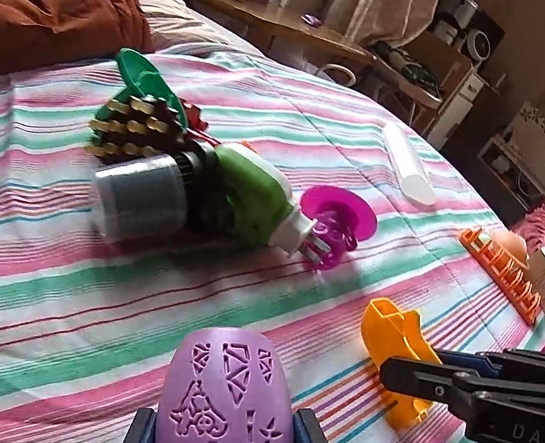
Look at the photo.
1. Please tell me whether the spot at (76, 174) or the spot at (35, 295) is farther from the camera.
the spot at (76, 174)
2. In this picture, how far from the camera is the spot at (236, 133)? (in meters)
about 0.352 m
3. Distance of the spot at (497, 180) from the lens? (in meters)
about 2.238 m
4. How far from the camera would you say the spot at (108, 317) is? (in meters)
about 0.158 m
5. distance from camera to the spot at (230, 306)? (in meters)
about 0.193 m
